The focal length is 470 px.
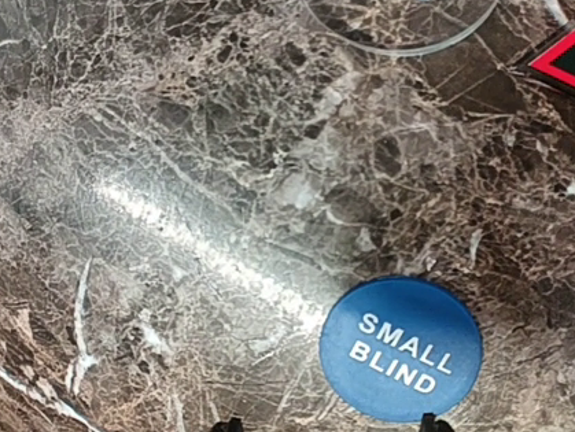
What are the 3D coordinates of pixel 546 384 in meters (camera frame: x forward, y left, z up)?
(0.120, -0.077, -0.052)

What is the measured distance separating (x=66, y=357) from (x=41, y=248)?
4.9cm

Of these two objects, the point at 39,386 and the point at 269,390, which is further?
the point at 39,386

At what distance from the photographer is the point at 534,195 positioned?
0.371 feet

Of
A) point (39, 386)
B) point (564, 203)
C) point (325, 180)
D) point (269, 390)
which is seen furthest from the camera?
point (39, 386)

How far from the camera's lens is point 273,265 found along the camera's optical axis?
143mm

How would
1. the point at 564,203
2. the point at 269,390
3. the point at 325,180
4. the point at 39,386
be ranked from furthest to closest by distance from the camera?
the point at 39,386
the point at 269,390
the point at 325,180
the point at 564,203

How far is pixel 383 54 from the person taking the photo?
11.4 centimetres

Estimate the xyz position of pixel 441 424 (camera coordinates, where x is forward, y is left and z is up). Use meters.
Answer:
(0.085, -0.030, -0.042)

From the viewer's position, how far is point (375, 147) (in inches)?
4.96

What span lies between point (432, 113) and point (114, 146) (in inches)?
4.20

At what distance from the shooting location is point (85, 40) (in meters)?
0.15

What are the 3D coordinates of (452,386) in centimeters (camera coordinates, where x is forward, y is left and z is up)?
(12.7, -4.8, -5.1)

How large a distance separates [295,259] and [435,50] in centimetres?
7.2

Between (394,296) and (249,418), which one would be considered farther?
(249,418)

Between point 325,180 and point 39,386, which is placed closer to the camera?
point 325,180

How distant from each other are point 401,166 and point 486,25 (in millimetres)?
45

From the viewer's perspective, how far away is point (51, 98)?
0.17 meters

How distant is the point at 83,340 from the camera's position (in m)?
0.18

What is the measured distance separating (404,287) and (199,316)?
71 millimetres

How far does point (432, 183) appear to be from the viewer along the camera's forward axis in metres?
0.12

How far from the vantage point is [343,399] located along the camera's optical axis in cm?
14.0

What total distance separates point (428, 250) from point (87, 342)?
142 mm
